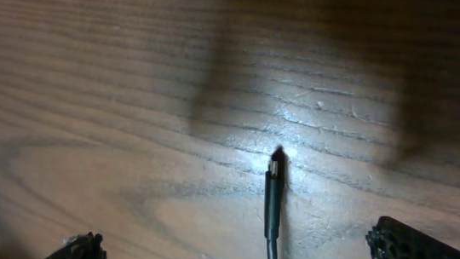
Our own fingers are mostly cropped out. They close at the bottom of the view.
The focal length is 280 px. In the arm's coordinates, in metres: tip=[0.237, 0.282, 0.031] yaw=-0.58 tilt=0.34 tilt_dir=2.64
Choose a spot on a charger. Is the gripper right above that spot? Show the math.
Charger: pixel (273, 206)
Going straight down, the gripper lands at: (255, 189)
Gap right in the image ≈ 0.010 m
Gap up in the image ≈ -0.004 m
Image right, in the arm's axes = (cos(yaw), sin(yaw)) = (cos(-0.58), sin(-0.58)) = (0.836, -0.548)
Image up, in the arm's axes = (-sin(yaw), cos(yaw)) = (0.548, 0.836)
Move = gap right × image right + gap up × image up = 0.010 × (0.836, -0.548) + (-0.004) × (0.548, 0.836) = (0.006, -0.009) m
Target = tip + move = (0.237, 0.282) + (0.006, -0.009) = (0.243, 0.273) m
Distance to move = √(0.006² + (-0.009)²) = 0.011 m
Lined up (within 0.02 m)? 0.011 < 0.02, so yes
